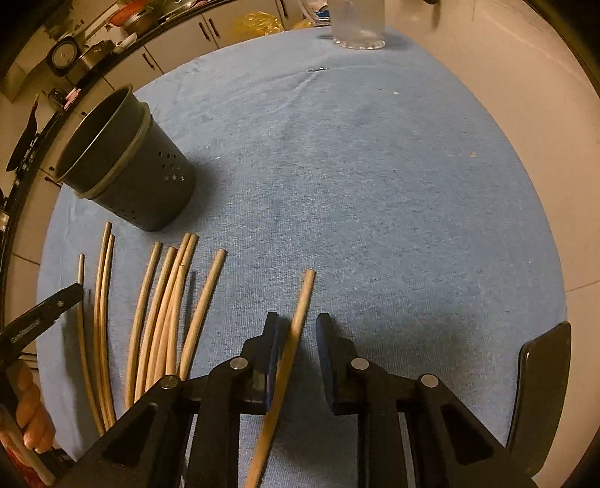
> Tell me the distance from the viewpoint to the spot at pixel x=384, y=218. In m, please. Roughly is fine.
0.14 meters
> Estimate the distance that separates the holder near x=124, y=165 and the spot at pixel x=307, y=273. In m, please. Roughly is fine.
0.13 meters
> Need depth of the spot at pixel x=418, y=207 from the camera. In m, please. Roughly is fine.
0.14 meters
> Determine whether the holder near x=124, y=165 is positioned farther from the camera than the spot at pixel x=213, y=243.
No
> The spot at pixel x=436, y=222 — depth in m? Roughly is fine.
0.13 meters
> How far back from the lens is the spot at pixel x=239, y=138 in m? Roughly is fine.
0.18 meters
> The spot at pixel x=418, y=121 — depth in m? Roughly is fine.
0.16 meters
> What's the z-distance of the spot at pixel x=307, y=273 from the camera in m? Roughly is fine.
0.14 meters
